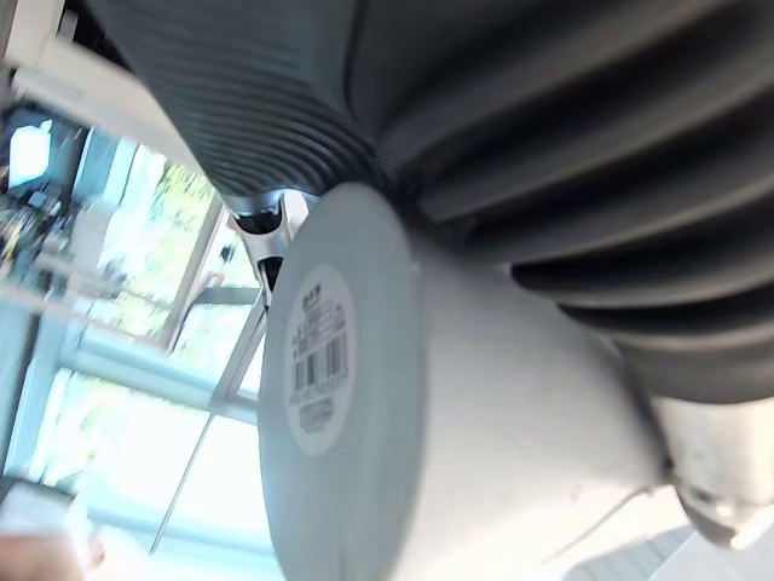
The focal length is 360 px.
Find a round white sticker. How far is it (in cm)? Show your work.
Pixel: (321, 344)
Edge pixels: (318, 454), (322, 265)
Size in the image = sqrt((322 - 318)^2 + (454 - 265)^2) = 189 px
Actual size: about 3.9 cm
Distance from the camera = focal length * actual size / size in the image = 360 * 3.9 / 189 = 7.4 cm
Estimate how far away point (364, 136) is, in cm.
6.5
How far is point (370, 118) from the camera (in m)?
0.060
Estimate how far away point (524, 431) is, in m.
0.061
